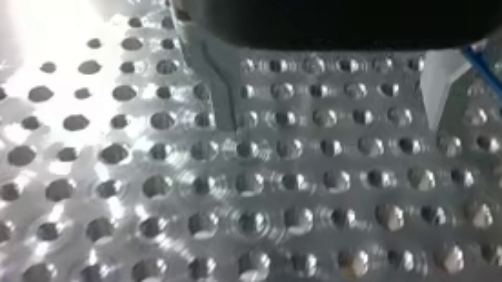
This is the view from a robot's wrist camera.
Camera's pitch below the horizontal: 49°
